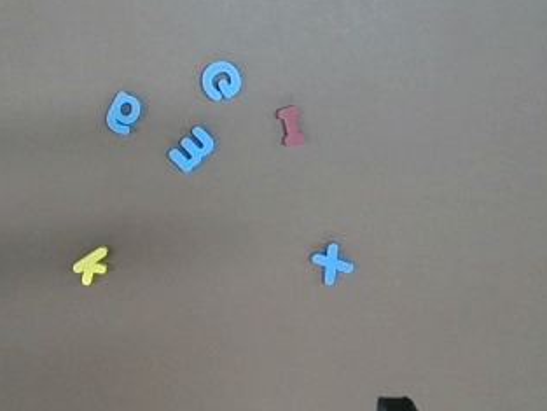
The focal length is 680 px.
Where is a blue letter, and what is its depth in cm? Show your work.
Location: (191, 153)
Opposite edges: (177, 165), (209, 133)
Apparent size = √((209 − 177)² + (165 − 133)²) = 45 px
Physical size ≈ 3.8 cm
Distance = focal length × physical size / apparent size = 680 × 3.8 / 45 = 57.4 cm
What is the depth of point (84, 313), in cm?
59.6
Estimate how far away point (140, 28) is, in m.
0.55
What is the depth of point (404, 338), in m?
0.61
